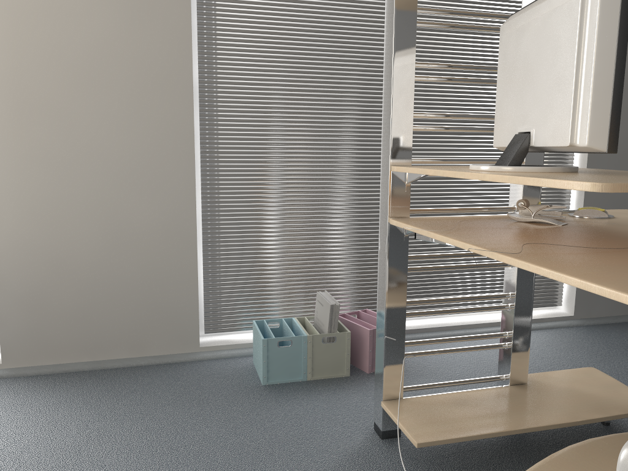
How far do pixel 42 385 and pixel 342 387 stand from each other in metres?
1.19

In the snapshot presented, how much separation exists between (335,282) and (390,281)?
962 mm

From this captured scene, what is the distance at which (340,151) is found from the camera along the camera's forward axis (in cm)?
255

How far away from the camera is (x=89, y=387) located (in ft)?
7.04

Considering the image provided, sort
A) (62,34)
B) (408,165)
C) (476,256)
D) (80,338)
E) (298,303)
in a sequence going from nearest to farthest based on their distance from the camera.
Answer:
(408,165) < (476,256) < (62,34) < (80,338) < (298,303)

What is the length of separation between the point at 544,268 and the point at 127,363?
1.91 metres

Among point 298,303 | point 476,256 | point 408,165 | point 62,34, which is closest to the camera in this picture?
point 408,165

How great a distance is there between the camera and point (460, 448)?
5.67 feet

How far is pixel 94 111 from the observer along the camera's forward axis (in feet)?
7.17

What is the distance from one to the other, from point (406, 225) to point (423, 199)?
48.3 inches

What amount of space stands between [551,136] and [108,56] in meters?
1.73

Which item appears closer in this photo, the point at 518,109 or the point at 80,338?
the point at 518,109

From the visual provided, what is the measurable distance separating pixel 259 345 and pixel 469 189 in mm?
1331

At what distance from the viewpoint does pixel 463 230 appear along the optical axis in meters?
1.41

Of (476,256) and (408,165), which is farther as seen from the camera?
(476,256)

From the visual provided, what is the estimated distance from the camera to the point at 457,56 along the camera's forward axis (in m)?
2.63

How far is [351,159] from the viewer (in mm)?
2574

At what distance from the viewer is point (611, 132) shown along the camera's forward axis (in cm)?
105

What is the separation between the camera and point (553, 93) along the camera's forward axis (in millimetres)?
1167

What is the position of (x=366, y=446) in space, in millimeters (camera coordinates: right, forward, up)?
(168, 1739, -673)

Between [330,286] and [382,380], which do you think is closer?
[382,380]

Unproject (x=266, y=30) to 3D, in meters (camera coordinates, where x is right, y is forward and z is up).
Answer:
(-0.21, 2.38, 0.90)

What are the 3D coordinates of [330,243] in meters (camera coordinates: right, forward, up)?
(0.08, 2.61, -0.04)
